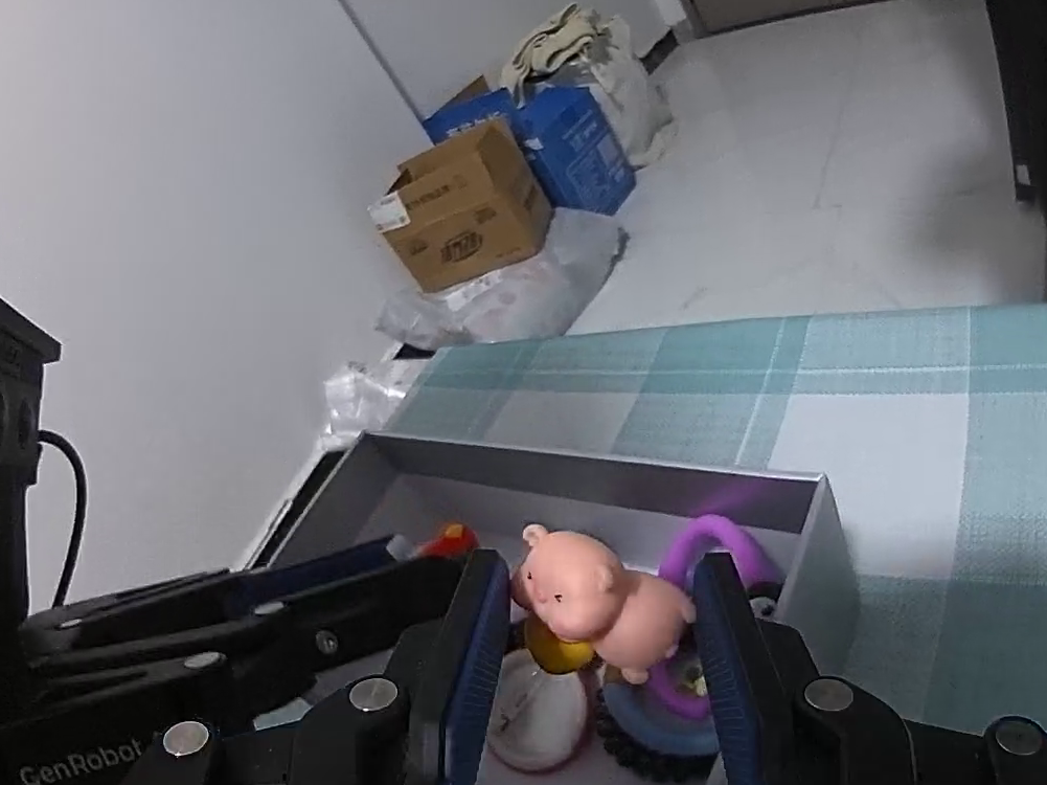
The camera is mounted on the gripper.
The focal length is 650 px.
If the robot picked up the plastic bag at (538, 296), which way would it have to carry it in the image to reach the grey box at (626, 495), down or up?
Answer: Down
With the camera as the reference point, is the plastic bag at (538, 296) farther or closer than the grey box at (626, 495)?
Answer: Farther
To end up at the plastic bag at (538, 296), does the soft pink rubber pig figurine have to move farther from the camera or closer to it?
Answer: Farther
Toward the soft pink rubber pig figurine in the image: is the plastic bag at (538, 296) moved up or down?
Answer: Down
